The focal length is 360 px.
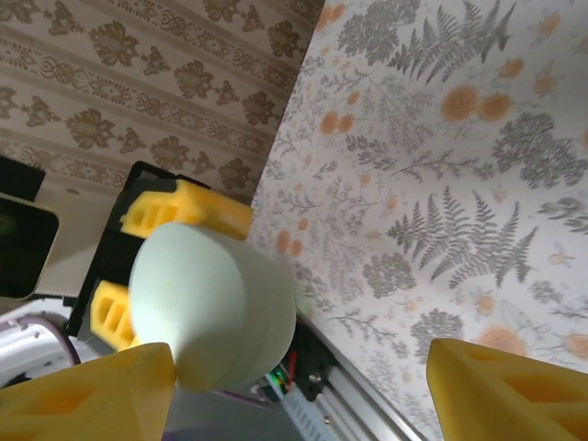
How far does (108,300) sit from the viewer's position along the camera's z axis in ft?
0.489

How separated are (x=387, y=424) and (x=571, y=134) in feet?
1.073

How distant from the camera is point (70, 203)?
17.7 centimetres

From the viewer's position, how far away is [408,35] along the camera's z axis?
1.517 feet

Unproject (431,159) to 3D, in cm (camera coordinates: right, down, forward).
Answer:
(15.0, -6.8, 39.8)

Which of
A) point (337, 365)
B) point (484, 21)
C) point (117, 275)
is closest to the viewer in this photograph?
point (117, 275)

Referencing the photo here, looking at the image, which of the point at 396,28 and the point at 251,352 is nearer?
the point at 251,352

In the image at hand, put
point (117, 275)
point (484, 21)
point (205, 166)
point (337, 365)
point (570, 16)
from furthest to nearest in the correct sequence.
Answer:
point (205, 166) > point (337, 365) > point (484, 21) > point (570, 16) > point (117, 275)

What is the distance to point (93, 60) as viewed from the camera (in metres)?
0.561

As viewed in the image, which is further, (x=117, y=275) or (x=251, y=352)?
(x=117, y=275)

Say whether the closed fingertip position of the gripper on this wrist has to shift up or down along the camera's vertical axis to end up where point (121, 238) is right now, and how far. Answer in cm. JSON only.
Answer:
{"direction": "up", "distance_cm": 2.7}

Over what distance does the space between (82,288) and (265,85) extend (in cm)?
62.5

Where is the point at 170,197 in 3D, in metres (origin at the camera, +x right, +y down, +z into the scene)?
(-0.051, -0.009, 0.144)

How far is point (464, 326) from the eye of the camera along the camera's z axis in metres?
0.334

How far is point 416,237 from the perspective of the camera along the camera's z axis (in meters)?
0.394

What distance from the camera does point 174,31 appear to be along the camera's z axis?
1.981 ft

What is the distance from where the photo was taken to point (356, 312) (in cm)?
44.0

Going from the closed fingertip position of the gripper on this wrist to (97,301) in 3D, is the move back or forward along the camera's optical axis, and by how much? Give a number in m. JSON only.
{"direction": "forward", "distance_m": 0.057}

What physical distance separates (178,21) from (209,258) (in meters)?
0.637

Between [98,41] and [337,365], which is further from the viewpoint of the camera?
[98,41]

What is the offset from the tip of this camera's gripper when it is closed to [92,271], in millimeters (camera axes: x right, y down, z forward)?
(-101, -11, 80)

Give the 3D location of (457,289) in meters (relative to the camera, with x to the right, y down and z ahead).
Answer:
(0.156, 0.067, 0.346)

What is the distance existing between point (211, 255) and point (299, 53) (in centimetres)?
72.1

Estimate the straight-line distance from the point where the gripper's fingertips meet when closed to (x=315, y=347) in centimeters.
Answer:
40.0

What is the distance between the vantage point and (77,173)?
604 millimetres

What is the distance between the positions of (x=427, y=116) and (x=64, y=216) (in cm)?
37.8

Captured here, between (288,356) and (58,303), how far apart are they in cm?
30.4
